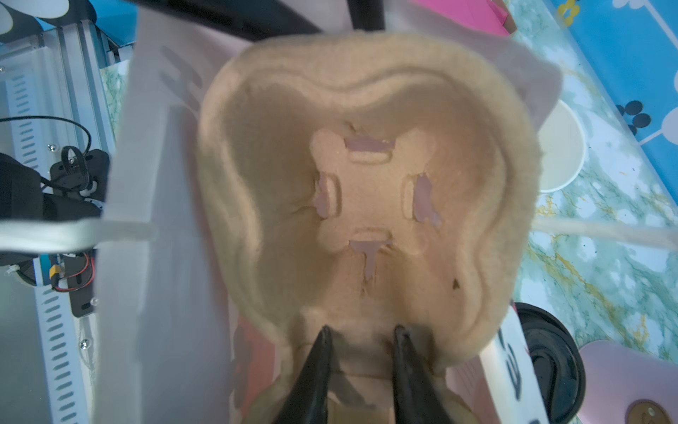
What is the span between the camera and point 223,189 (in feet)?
0.238

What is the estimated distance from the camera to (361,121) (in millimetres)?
79

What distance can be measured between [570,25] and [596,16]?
3.5cm

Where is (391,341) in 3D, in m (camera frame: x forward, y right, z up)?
(0.091, 0.015, -0.048)

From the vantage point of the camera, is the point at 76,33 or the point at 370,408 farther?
the point at 76,33

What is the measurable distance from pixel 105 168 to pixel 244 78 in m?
0.398

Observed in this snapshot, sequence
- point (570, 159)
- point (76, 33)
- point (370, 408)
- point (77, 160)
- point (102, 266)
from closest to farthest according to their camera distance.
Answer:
1. point (102, 266)
2. point (370, 408)
3. point (570, 159)
4. point (77, 160)
5. point (76, 33)

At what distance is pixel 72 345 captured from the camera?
11.23 inches

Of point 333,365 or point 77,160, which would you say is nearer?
point 333,365

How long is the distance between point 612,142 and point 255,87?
0.517 metres

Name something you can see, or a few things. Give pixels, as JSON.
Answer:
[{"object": "cup holder", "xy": [367, 184]}]

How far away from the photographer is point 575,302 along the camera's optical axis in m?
0.314

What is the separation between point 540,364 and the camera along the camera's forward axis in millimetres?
184

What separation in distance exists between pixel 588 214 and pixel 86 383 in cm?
68.0

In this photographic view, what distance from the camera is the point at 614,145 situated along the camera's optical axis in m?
0.358

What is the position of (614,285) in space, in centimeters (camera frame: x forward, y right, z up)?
(32.1, 35.7, -9.9)

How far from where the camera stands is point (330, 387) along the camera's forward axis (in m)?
0.086

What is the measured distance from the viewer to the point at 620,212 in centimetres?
34.0
